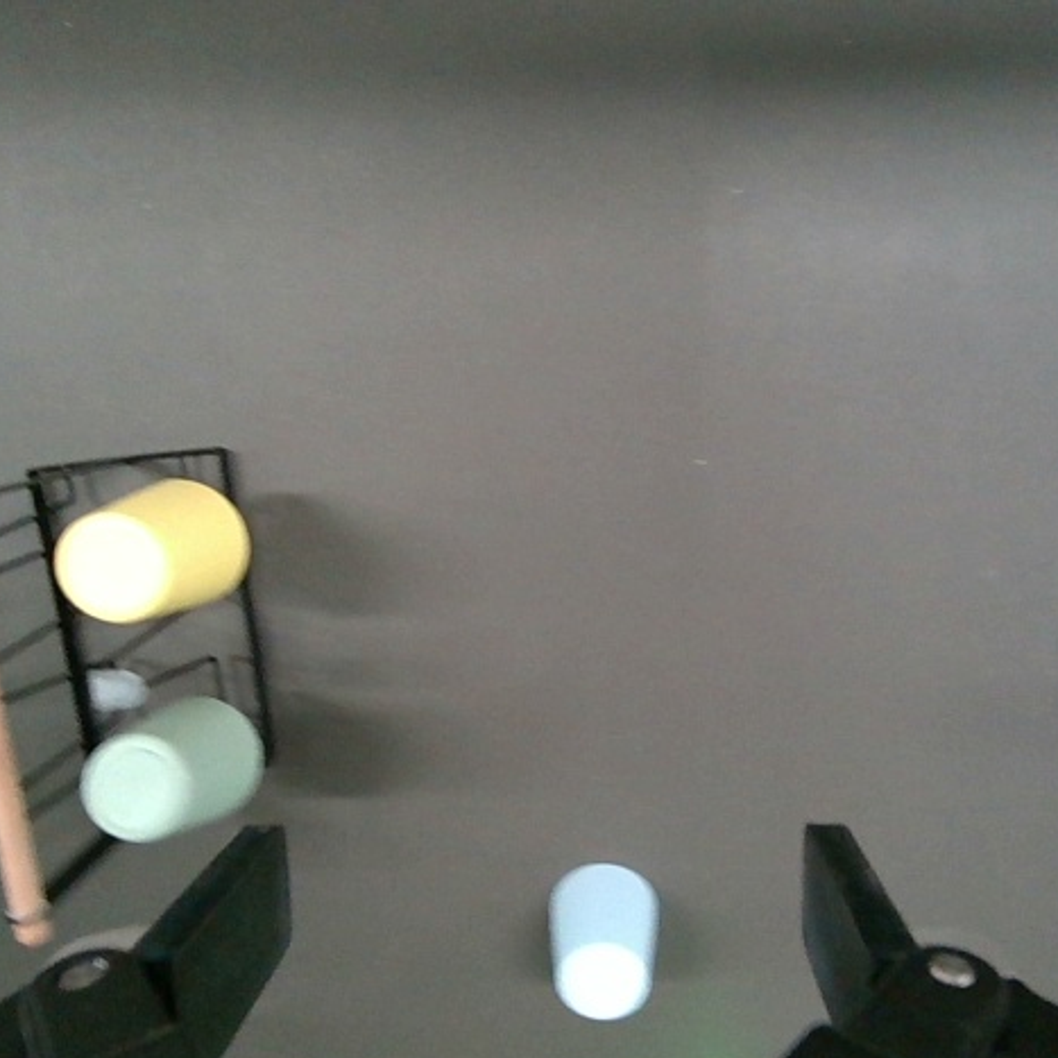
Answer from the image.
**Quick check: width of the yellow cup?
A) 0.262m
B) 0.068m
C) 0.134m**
B

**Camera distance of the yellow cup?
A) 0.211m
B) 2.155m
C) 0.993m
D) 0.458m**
D

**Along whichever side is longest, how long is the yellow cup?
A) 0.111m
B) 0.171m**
A

